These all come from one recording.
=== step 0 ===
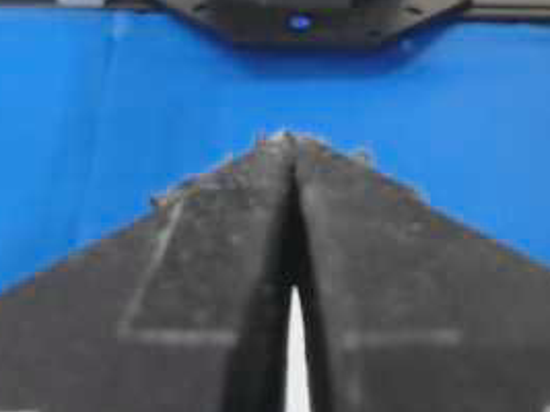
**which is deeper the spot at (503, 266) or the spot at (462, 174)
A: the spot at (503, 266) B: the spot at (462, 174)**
B

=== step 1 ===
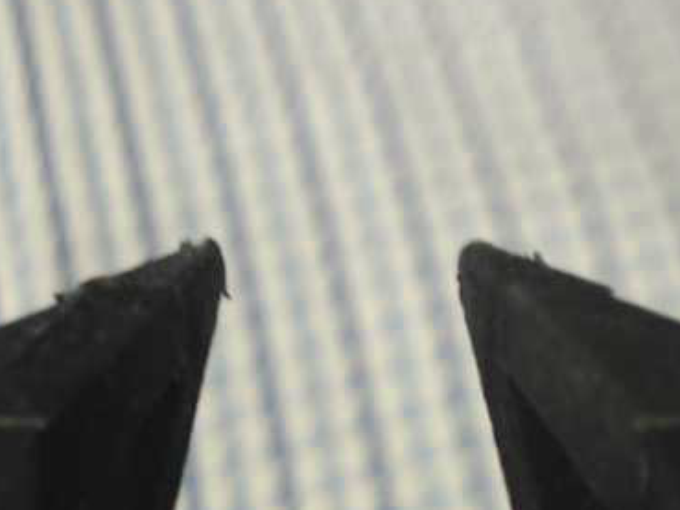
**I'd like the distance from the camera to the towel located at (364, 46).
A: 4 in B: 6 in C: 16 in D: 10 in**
C

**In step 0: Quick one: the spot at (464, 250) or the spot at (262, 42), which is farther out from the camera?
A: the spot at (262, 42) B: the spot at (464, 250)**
A

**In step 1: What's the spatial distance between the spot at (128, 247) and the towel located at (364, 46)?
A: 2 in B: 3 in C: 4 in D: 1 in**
C

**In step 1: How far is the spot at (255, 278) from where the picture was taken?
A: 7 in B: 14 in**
B

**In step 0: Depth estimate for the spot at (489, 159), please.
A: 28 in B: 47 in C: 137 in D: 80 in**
A

